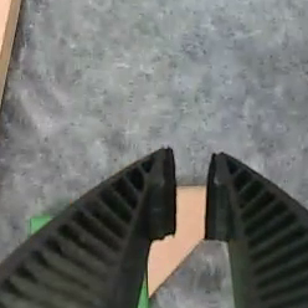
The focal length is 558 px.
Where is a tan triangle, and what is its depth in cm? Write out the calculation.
Position in the image: (185, 216)
Edges: (154, 292), (202, 187)
Size in the image = √((202 - 154)² + (292 - 187)²) = 115 px
True size ≈ 3.8 cm
Depth = focal length × true size / size in the image = 558 × 3.8 / 115 = 18.4 cm
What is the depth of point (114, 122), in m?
0.190
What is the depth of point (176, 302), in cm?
18.7
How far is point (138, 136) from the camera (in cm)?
19.1
